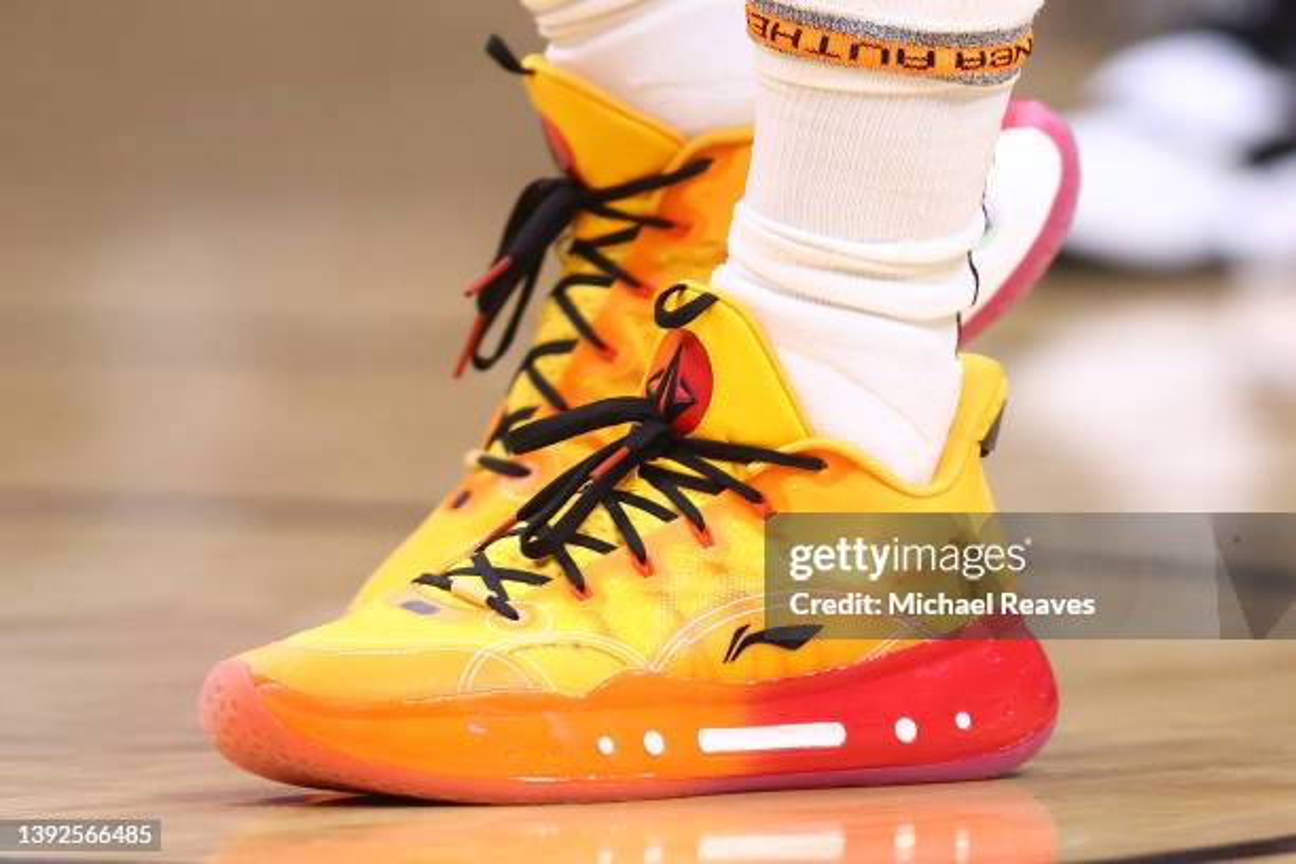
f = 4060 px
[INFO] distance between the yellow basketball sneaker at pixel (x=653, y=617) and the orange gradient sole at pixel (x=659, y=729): 4 cm
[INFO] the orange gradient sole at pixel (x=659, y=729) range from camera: 146 cm
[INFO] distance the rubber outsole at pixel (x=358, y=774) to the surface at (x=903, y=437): 24 cm
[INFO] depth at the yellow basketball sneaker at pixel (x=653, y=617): 148 cm
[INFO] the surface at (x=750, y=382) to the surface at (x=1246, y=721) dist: 27 cm
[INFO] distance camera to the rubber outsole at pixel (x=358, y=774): 143 cm
